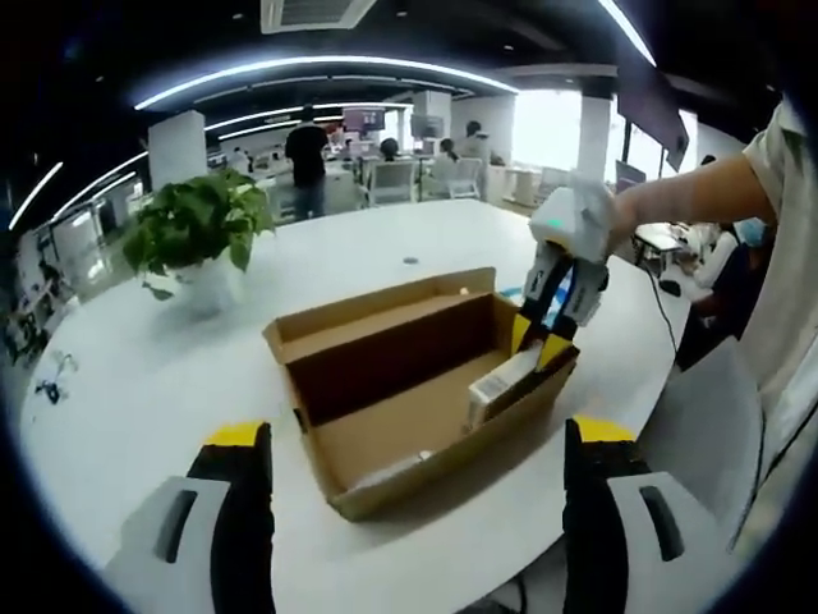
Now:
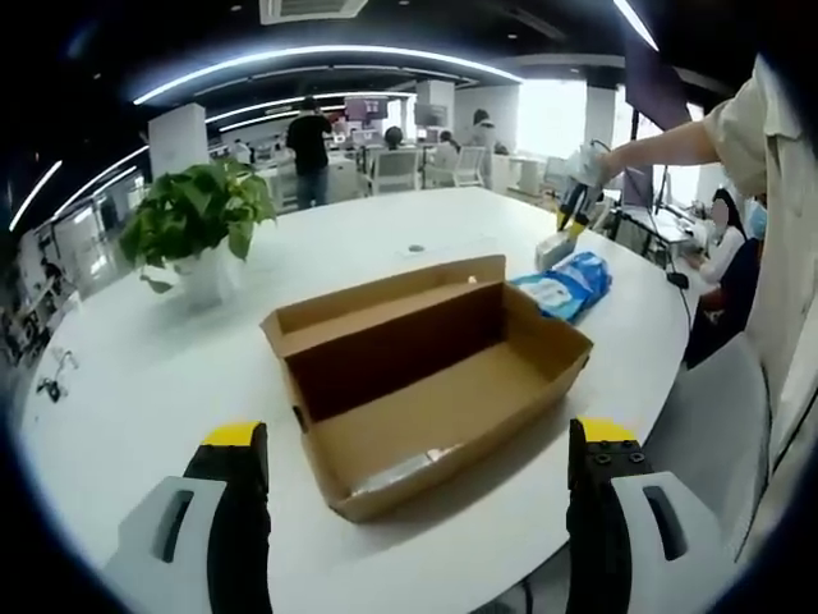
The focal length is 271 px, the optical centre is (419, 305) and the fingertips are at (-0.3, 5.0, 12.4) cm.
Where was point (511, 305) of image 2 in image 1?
[501, 315]
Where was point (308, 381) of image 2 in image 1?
[308, 386]
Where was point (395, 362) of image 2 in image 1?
[391, 368]
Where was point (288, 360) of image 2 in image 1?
[289, 366]
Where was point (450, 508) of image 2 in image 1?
[444, 505]
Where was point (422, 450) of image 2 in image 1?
[417, 450]
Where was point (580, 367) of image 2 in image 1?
[568, 373]
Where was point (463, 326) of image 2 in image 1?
[455, 335]
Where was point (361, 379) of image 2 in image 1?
[358, 384]
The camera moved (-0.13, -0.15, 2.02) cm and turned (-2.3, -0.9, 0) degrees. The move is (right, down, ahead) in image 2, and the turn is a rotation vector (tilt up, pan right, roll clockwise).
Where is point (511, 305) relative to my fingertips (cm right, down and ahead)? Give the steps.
Same point in image 1: (501, 315)
Lens distortion: small
Corrected for the turn = (501, 315) rotated by (2.3, 0.9, 0) degrees = (506, 304)
Disparity in x = 506 - 511 = -5 px, too small to triangulate
Depth: about 34.8 cm
Right of the camera: about 12.5 cm
Down from the camera: about 0.0 cm
Offset = (right, down, depth) - fingertips = (12.5, 0.0, 34.8) - (-0.3, 5.0, 12.4) = (12.8, -5.0, 22.4) cm
Between the fingers? no
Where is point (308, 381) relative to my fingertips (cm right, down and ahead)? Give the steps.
Same point in image 1: (308, 386)
Lens distortion: small
Corrected for the turn = (308, 386) rotated by (2.3, 0.9, 0) degrees = (314, 374)
Disparity in y = 374 - 381 = -7 px, too small to triangulate
Depth: about 25.7 cm
Right of the camera: about -11.5 cm
Down from the camera: about 8.0 cm
Offset = (right, down, depth) - fingertips = (-11.5, 8.0, 25.7) - (-0.3, 5.0, 12.4) = (-11.2, 3.0, 13.3) cm
Between the fingers? no
